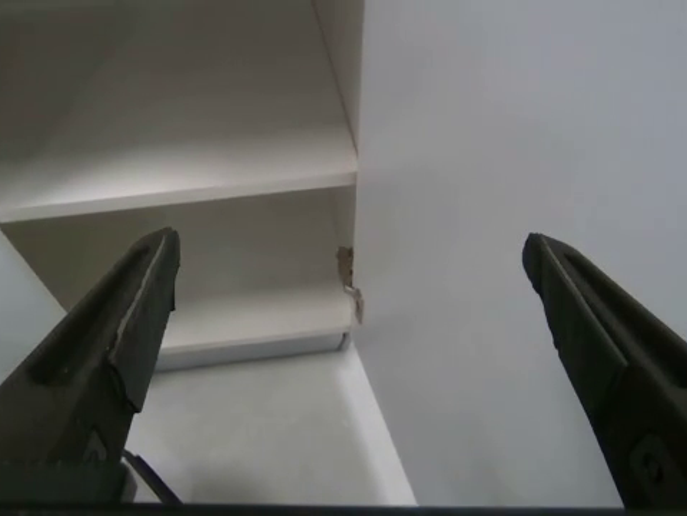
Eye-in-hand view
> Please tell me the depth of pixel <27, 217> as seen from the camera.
46.0 centimetres.
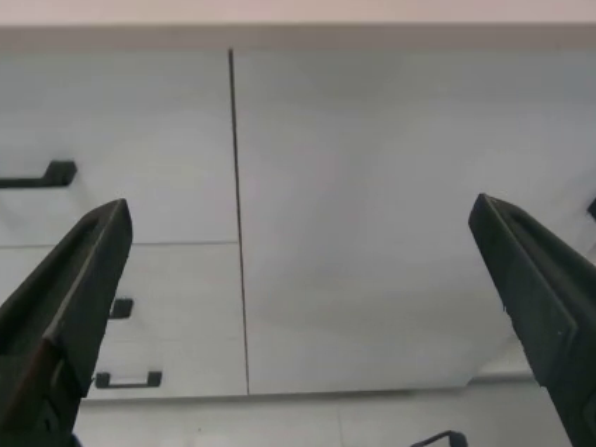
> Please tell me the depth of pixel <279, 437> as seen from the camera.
86.5 centimetres.
